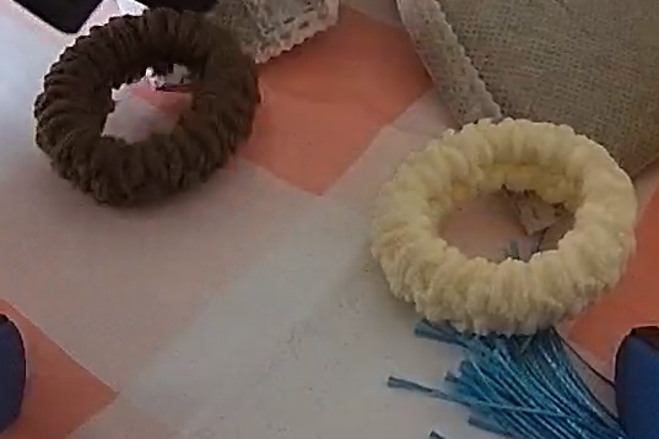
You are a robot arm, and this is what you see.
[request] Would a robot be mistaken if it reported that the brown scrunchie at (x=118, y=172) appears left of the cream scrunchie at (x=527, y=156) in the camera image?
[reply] no
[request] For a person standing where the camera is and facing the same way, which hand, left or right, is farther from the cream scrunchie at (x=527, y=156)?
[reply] left
